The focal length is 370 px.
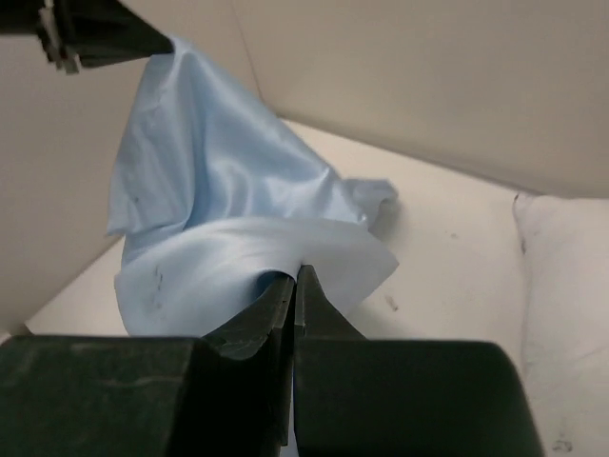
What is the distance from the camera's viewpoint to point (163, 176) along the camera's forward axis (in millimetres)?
348

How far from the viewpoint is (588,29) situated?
461mm

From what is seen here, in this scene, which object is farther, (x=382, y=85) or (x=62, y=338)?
(x=382, y=85)

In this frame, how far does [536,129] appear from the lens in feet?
1.940

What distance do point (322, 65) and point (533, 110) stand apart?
0.401 m

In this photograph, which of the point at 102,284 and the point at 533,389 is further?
the point at 102,284

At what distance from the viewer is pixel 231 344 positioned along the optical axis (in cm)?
7.3

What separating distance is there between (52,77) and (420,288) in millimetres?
666

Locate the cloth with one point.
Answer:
(210,210)

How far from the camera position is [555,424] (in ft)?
1.070

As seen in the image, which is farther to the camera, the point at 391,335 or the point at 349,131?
the point at 349,131

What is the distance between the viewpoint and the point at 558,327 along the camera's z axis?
1.226 ft

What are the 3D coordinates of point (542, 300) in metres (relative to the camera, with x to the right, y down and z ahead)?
(0.258, 0.084, 0.415)

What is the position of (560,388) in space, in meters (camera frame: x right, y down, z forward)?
(0.226, 0.149, 0.336)

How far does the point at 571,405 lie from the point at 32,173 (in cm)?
78.1

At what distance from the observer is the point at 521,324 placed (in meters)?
0.523

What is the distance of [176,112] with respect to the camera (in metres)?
0.336

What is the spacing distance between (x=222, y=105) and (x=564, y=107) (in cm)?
49.9
